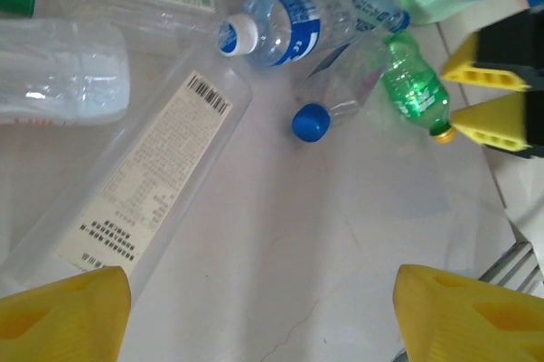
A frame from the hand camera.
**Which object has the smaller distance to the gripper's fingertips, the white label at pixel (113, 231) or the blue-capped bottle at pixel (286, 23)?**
The white label.

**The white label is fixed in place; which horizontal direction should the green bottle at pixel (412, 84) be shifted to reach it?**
Left.

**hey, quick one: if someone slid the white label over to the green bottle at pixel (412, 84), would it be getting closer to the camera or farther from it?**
Farther.

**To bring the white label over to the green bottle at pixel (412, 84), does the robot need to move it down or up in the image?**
Up.

